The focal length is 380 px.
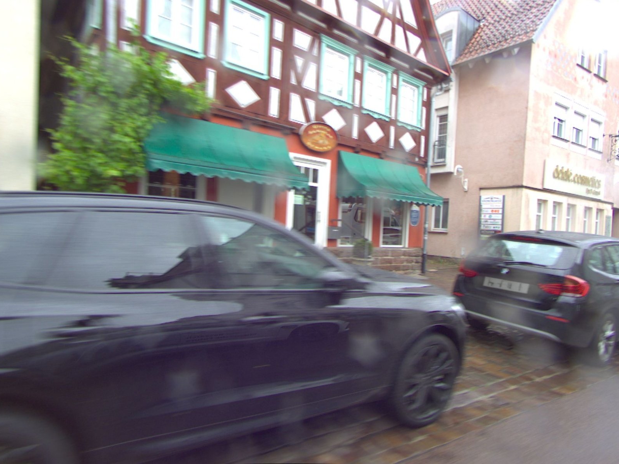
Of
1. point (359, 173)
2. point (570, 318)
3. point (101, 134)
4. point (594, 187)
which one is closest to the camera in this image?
point (570, 318)

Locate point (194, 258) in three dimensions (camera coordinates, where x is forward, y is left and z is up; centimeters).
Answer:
(213, 65, -14)

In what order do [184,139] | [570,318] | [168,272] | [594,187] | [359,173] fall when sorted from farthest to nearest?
[594,187]
[359,173]
[184,139]
[570,318]
[168,272]

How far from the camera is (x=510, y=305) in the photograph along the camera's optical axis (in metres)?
4.94

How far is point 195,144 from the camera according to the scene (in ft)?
22.2

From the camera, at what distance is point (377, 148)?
1051 centimetres

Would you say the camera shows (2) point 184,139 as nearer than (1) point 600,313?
No

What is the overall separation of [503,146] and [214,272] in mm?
14023

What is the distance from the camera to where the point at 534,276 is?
4832mm

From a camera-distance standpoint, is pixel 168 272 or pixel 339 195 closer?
pixel 168 272

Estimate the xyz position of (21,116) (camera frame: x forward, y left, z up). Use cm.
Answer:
(607, 476, 183)

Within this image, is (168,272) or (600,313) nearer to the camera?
(168,272)

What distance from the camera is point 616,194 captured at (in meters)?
18.1

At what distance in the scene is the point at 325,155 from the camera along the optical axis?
9.42 meters

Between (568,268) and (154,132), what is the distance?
6.22 meters

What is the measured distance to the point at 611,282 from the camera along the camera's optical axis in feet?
16.3

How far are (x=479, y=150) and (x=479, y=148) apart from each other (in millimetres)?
136

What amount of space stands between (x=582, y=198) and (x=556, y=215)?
2.14 m

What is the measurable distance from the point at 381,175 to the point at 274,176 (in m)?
3.91

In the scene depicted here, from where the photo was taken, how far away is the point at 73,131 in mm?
5817

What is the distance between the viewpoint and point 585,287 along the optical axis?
4513 millimetres

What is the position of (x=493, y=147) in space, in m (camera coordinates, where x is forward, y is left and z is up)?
(13.96, -6.55, 2.90)

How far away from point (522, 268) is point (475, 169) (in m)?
10.6
